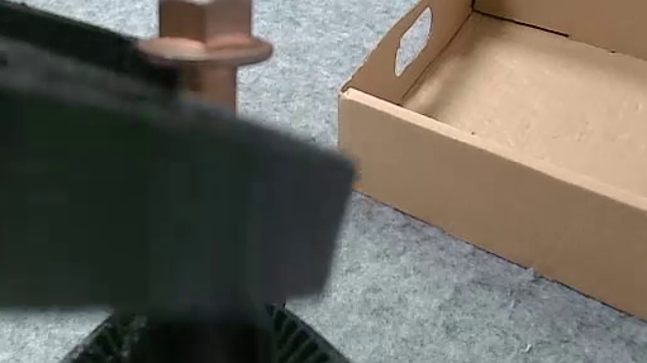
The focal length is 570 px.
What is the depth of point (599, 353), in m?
0.24
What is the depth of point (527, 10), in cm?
37.1
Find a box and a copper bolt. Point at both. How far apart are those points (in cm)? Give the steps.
Box: pixel (491, 87), depth ≈ 35.0 cm
Copper bolt: pixel (207, 39), depth ≈ 9.2 cm
Offset in the image plane ≈ 16.8 cm
Depth offset = 35.0 - 9.2 = 25.8 cm
Total distance = sqrt(offset in the image plane^2 + depth offset^2) = sqrt(16.8^2 + 25.8^2) = 30.8 cm
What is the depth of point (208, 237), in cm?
9.0
